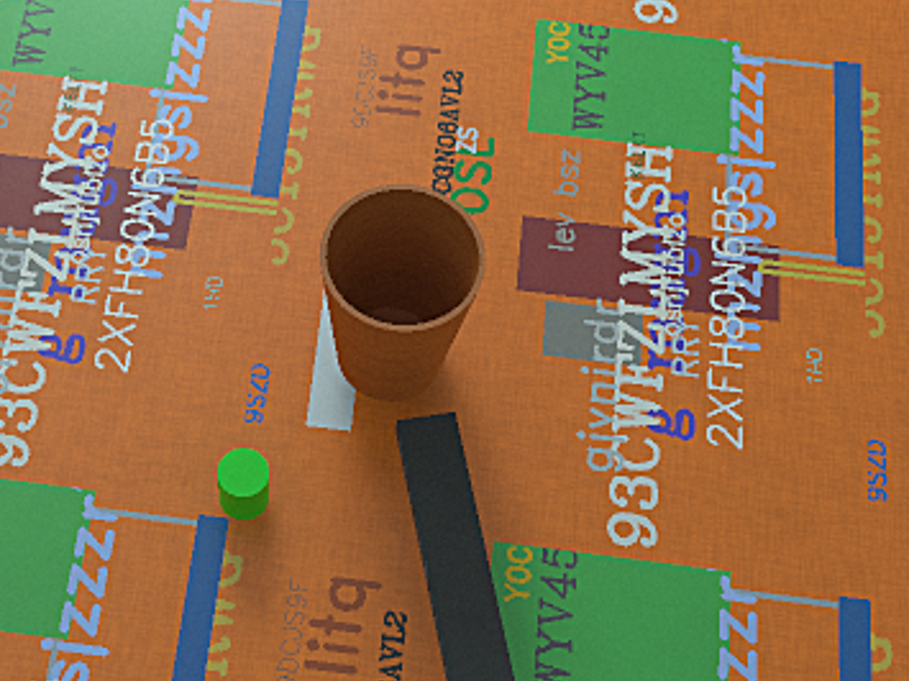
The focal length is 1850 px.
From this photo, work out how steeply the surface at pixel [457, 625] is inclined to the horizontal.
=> Around 0 deg.
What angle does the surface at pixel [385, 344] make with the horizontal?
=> Around 84 deg.
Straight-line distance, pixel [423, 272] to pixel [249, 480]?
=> Around 14.1cm.
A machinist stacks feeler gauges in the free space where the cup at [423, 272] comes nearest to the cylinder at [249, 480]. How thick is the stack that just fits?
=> Around 6.6cm.
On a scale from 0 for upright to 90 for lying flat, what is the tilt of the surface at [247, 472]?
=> Around 90 deg.
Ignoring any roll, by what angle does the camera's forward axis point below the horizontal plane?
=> Around 64 deg.
